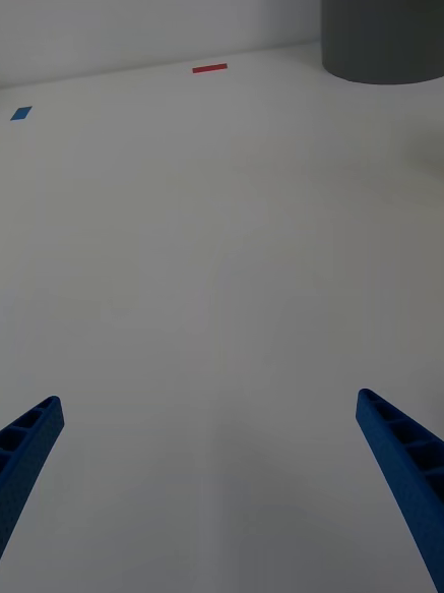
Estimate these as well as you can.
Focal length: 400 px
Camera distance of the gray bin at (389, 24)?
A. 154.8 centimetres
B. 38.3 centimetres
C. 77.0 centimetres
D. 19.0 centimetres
B
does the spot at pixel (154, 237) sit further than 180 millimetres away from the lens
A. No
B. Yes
B
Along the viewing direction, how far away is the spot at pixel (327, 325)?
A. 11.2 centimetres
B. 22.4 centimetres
B
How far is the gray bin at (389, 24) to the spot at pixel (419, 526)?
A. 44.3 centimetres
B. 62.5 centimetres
A
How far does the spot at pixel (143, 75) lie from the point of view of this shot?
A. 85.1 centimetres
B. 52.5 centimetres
B
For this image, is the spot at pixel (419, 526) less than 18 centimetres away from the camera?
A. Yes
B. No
A
